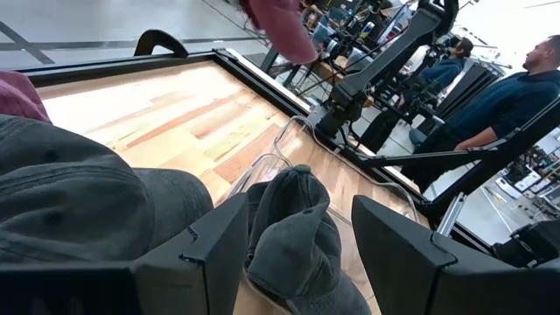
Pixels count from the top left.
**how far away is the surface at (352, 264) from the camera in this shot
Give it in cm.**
approximately 46.3 cm

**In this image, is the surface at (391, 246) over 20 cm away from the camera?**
nope

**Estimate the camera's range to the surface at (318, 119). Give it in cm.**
approximately 81.3 cm

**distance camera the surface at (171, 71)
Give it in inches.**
approximately 25.1 in

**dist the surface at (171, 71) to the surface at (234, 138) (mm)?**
approximately 235 mm

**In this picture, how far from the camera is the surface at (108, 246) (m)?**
approximately 0.240 m

